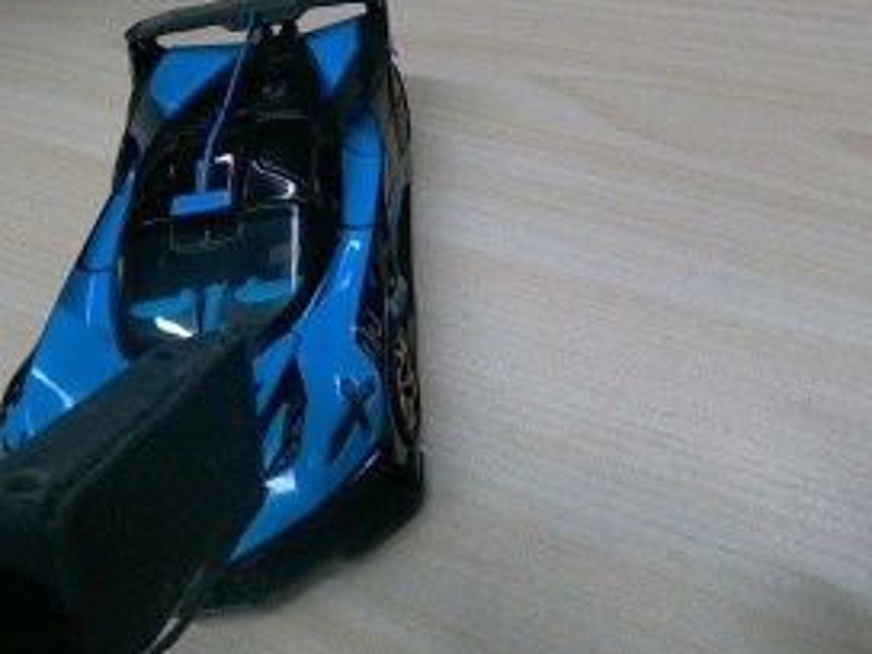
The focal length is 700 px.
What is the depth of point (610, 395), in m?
0.13
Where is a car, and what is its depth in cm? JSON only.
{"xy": [248, 242], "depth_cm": 12.7}
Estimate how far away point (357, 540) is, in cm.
11.4
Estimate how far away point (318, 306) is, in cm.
12.2
